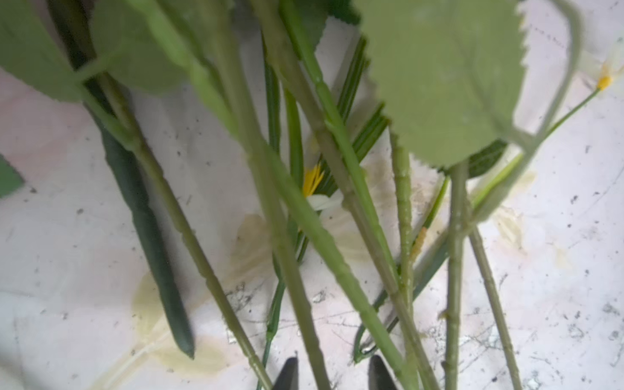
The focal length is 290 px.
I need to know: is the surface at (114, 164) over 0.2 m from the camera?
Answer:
no
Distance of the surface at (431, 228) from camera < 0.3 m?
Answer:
yes
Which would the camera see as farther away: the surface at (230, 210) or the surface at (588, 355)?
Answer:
the surface at (588, 355)
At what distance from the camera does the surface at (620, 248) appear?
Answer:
approx. 0.152 m
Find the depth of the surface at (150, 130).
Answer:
approx. 0.111 m
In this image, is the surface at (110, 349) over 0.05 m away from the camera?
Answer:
yes
